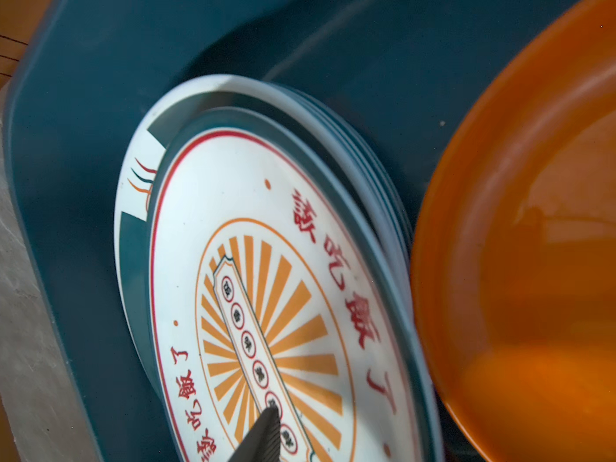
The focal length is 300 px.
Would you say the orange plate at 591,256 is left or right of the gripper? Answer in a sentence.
To line up with the orange plate at 591,256, the gripper must shift right.
